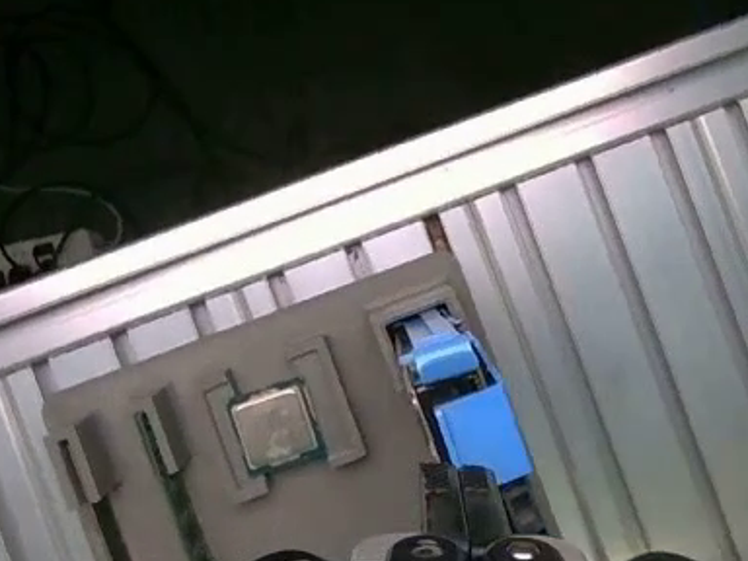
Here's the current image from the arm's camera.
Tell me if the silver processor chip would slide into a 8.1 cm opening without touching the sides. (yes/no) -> yes
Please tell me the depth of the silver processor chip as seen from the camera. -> 34.7 cm
